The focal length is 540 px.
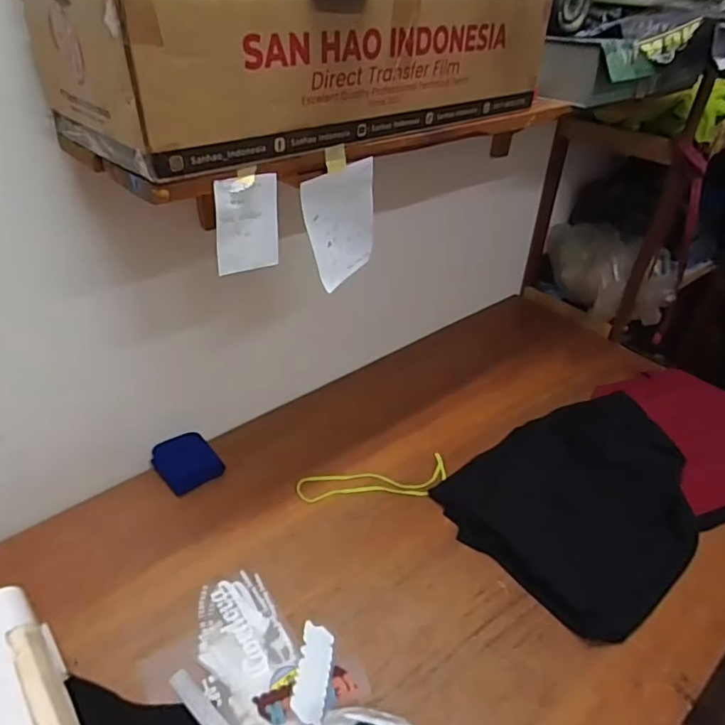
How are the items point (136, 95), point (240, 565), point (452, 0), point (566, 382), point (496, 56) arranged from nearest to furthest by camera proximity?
point (136, 95) < point (452, 0) < point (496, 56) < point (240, 565) < point (566, 382)

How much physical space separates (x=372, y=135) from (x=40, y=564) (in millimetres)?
872

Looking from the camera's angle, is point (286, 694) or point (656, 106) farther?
point (656, 106)

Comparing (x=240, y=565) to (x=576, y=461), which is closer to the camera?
(x=240, y=565)

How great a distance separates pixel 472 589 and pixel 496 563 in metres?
0.075

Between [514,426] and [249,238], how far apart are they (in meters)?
0.841

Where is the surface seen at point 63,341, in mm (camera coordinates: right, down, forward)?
(-526, -37, 946)

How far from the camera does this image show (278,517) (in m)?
1.023

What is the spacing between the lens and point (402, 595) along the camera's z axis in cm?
90.8

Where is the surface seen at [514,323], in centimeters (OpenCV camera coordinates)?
(47.0, -12.0, 169.6)

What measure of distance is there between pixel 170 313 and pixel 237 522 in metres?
0.415

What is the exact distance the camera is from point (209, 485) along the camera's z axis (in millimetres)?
1082

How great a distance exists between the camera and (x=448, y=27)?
0.684m

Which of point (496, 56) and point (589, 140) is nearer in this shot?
point (496, 56)

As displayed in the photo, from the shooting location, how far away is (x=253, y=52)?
0.531 meters

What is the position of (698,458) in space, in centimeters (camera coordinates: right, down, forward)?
(72.9, 21.0, 119.1)

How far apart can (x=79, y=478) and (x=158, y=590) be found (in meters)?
0.290

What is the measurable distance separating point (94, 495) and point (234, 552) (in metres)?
0.323

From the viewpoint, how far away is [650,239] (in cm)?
144.7

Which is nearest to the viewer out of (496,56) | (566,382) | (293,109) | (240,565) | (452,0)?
(293,109)

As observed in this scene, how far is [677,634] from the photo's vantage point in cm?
88.2

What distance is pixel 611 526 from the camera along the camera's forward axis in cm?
102.5

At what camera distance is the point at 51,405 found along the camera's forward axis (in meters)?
0.968
